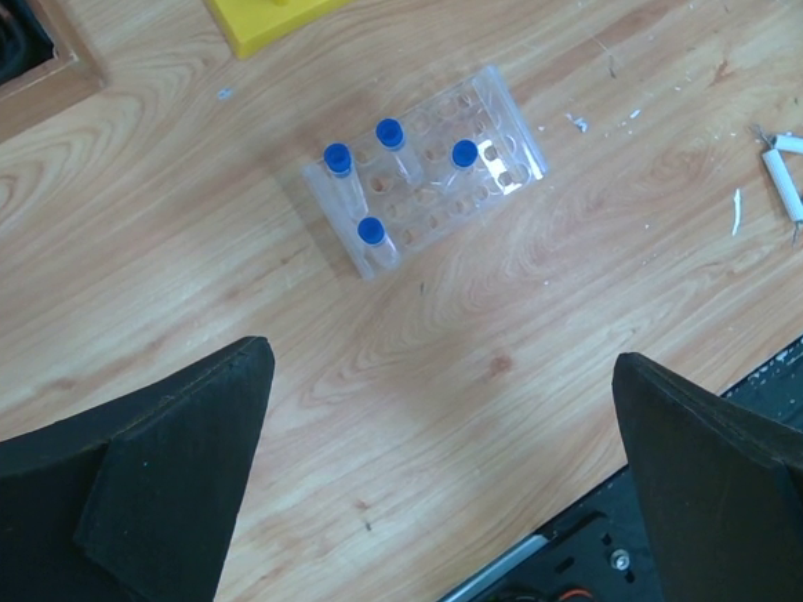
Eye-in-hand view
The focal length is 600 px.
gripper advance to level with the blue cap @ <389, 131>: 17.1 centimeters.
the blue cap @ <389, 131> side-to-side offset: 2.9 centimeters to the left.
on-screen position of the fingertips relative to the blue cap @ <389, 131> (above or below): Below.
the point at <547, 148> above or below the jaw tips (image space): Above.
